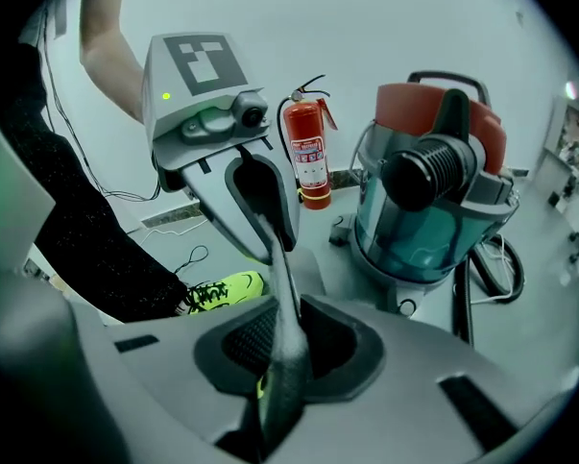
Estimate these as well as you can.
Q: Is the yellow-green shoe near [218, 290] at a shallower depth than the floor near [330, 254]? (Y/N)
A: Y
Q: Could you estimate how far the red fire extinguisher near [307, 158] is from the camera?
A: 46.4 centimetres
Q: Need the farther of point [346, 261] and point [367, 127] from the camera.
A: Point [346, 261]
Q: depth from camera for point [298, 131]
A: 40.6 centimetres
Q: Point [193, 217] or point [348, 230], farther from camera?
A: Point [193, 217]
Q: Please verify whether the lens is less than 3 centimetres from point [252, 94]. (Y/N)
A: N
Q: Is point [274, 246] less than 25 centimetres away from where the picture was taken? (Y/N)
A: Y
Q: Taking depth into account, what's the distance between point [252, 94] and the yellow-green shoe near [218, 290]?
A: 42.8 centimetres
